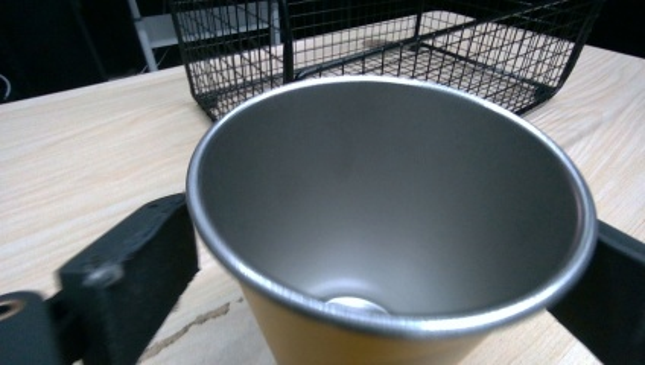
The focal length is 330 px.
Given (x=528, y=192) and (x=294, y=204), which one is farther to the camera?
(x=294, y=204)

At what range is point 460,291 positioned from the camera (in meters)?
0.11

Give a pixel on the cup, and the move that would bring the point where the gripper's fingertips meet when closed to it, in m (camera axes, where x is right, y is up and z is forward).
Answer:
[381, 189], offset (0.013, 0.005, 0.015)

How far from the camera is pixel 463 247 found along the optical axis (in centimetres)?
11.1

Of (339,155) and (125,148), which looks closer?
(339,155)

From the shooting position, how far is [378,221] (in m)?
0.13

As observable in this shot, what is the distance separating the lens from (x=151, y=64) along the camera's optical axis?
174.6cm

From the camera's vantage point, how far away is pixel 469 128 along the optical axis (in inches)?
4.05

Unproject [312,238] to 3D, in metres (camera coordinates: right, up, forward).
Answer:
(-0.004, -0.022, 0.134)

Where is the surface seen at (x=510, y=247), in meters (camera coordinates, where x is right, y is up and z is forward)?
(0.052, -0.018, 0.091)

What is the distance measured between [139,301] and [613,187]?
0.997 feet

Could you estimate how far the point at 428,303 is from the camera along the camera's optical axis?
0.412 feet

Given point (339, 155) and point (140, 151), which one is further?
point (140, 151)

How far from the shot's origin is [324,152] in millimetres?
120

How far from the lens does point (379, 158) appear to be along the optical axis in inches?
4.84

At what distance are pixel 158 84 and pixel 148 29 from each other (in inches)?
64.31

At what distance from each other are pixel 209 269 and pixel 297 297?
0.15 m

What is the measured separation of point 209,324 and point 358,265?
7.9 centimetres
